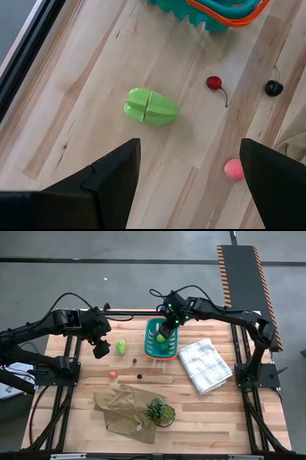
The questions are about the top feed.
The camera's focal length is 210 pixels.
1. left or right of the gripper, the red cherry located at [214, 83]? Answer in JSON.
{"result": "right"}
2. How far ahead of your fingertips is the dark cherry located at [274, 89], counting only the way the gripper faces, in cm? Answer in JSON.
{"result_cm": 21.7}
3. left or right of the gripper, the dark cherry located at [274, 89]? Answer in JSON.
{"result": "right"}
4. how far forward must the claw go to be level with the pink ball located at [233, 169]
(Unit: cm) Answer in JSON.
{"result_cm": 16.1}
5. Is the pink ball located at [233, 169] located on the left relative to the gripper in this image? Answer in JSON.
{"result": false}
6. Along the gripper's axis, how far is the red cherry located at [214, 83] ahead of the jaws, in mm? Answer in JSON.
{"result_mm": 224}
